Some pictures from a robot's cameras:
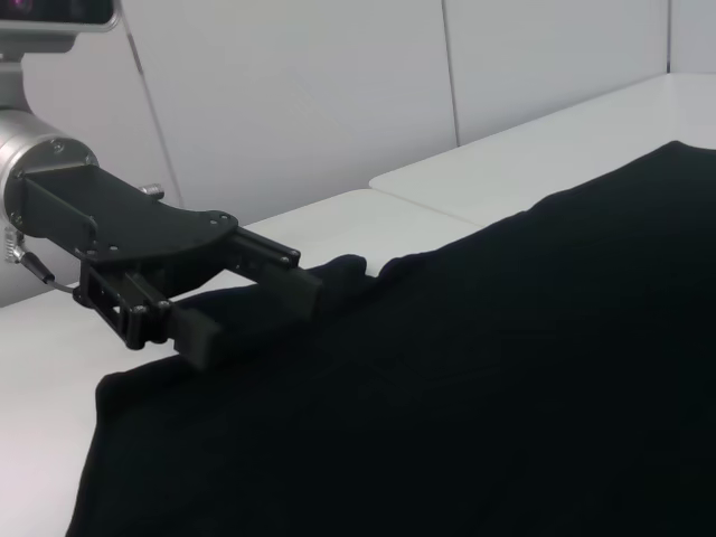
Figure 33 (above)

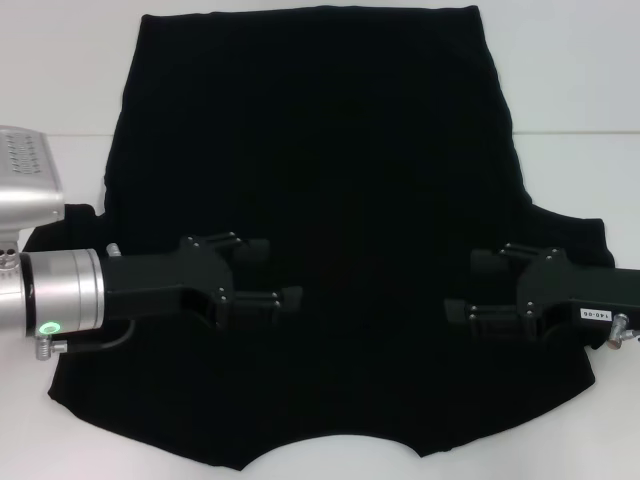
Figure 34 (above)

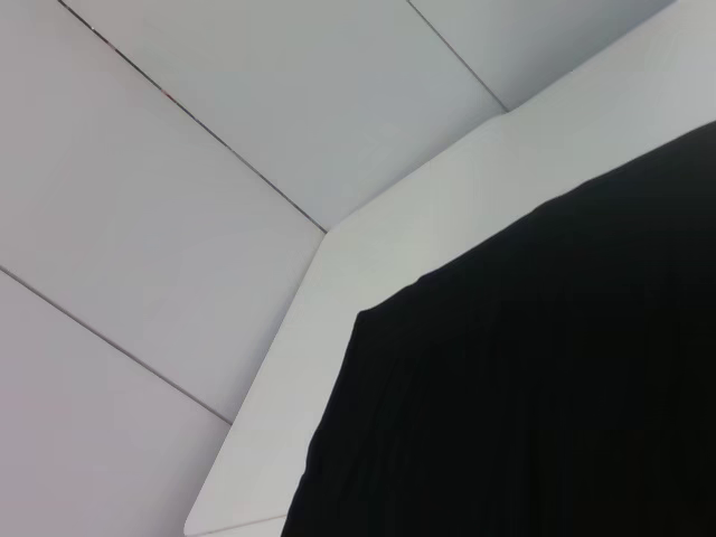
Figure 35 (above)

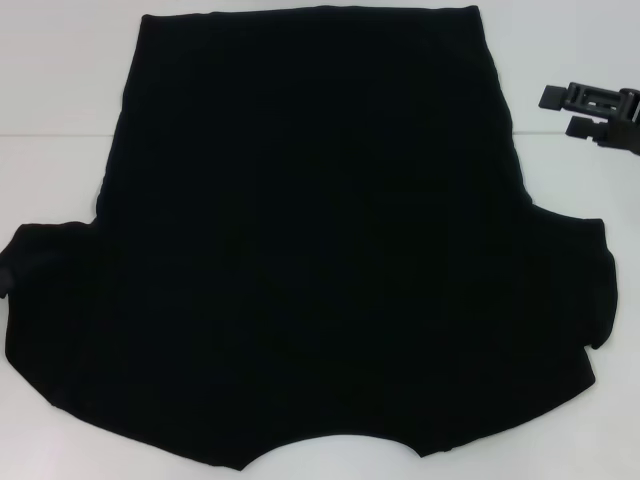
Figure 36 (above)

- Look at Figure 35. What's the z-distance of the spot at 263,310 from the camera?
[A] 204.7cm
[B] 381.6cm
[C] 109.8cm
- C
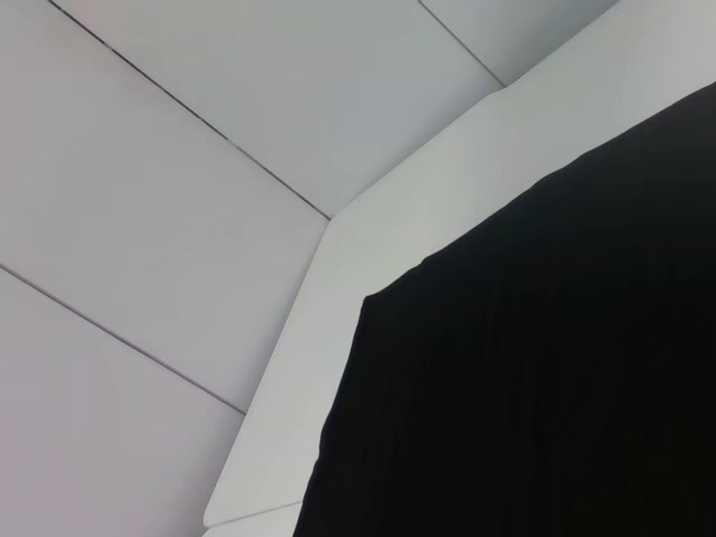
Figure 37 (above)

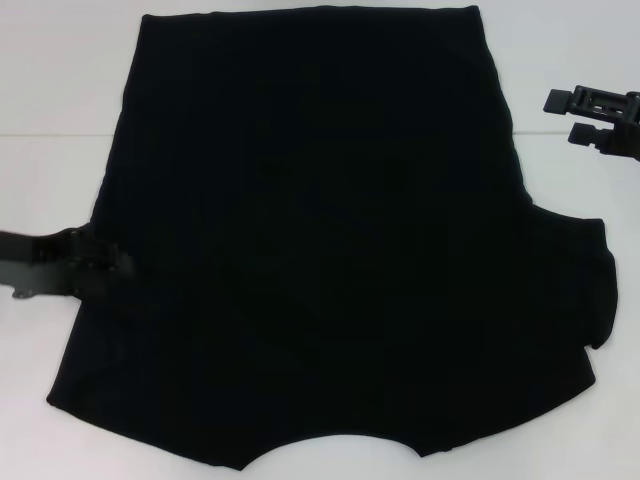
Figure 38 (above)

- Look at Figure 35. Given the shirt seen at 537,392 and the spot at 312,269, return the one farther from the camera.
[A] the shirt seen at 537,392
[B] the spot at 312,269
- B
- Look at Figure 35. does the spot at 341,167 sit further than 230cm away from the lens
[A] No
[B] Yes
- A
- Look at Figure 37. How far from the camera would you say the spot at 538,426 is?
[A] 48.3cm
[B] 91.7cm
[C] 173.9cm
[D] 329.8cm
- A
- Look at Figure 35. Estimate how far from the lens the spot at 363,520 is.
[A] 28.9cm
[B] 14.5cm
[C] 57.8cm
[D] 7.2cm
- C
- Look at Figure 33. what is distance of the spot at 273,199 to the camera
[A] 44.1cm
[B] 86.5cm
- B
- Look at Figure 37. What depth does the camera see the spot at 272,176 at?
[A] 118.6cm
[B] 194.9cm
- A
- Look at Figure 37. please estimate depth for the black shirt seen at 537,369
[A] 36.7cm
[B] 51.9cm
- B
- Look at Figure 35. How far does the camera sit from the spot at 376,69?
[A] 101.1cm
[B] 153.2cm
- A
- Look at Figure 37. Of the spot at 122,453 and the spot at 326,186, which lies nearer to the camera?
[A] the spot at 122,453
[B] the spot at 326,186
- A
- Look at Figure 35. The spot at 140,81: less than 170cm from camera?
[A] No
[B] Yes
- B
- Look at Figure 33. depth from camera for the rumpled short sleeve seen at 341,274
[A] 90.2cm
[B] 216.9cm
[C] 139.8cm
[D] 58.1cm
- D
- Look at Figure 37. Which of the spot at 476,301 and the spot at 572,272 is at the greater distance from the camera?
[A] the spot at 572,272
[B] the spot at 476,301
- B
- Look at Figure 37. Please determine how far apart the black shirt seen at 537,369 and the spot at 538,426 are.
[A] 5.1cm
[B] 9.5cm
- A
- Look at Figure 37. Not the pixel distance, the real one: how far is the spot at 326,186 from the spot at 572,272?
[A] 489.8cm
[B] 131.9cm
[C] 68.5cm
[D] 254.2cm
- C
